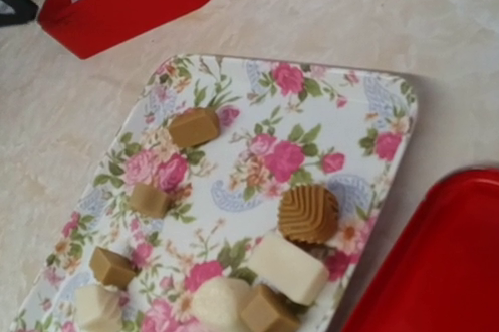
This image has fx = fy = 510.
Which side of the tan square near (148,200) is the inner side, facing the tan chocolate near (266,315), in the image, right or left?
A) right B) left
A
Reading the picture like a line of English text, which of the tan square near (148,200) or the tan chocolate near (266,315) would you reach first?
A) the tan chocolate B) the tan square
B
